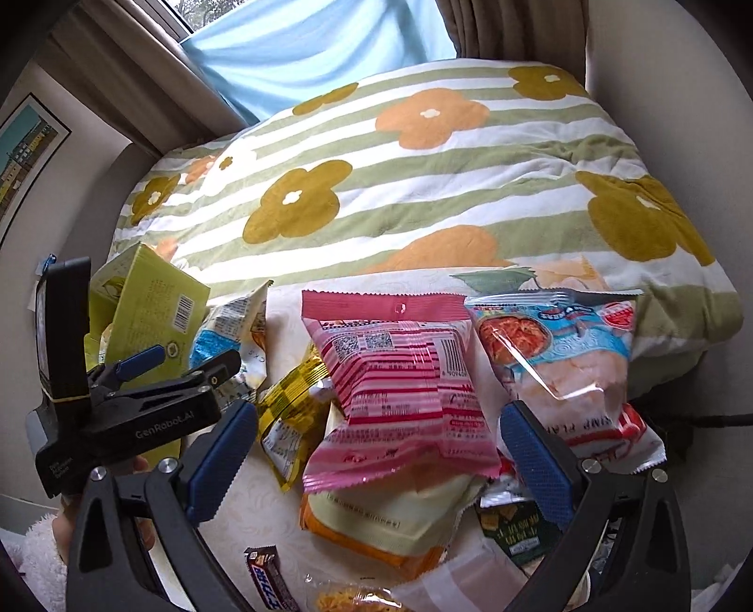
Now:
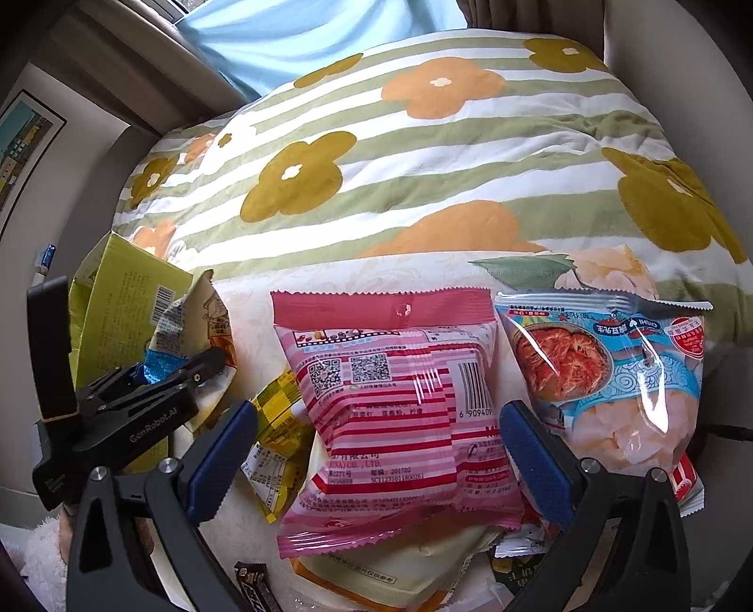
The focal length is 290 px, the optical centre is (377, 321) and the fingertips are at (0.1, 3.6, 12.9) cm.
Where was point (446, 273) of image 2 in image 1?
[431, 285]
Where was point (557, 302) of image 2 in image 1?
[511, 300]
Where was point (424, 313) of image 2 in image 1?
[415, 311]
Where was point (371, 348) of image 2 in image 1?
[378, 329]
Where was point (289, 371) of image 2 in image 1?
[309, 358]
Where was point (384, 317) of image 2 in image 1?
[386, 312]
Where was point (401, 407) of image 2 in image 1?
[401, 364]
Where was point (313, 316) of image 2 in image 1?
[333, 310]
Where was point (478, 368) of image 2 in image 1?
[455, 343]
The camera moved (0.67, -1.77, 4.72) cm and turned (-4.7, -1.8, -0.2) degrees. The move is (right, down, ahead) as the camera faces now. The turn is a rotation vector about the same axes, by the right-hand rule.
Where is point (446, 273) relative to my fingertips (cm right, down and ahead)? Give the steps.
In image 1: (431, 285)
Lens distortion: small
Corrected for the turn = (431, 285) rotated by (4.7, 1.8, 0.2) degrees = (441, 260)
Parallax in y = 260 - 273 = -13 px
Pixels from centre = 260 - 321 = -61 px
Depth = (focal length * move down - pixels from centre * move ahead) / parallax = (290 * (-1.77) - (-61) * 4.72) / (-13) = (-513.3 - (-287.92)) / (-13) = -225.38 / (-13) = 17.3 cm
Right of the camera: about 4.3 cm
Down from the camera: about -3.0 cm
From the fingertips = (right, down, depth) - fingertips = (4.3, -3.0, 17.3) - (0.1, 3.6, 12.9) = (4.2, -6.6, 4.4) cm
Would closing now pinch that exact spot? no
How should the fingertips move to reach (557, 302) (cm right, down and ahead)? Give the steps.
In image 1: (511, 300)
Lens distortion: too large to triangulate
Depth: about 11.0 cm
Right of the camera: about 8.0 cm
Down from the camera: about -0.8 cm
From the fingertips = (right, down, depth) - fingertips = (8.0, -0.8, 11.0) - (0.1, 3.6, 12.9) = (7.9, -4.4, -1.9) cm
Would closing now pinch that exact spot? no
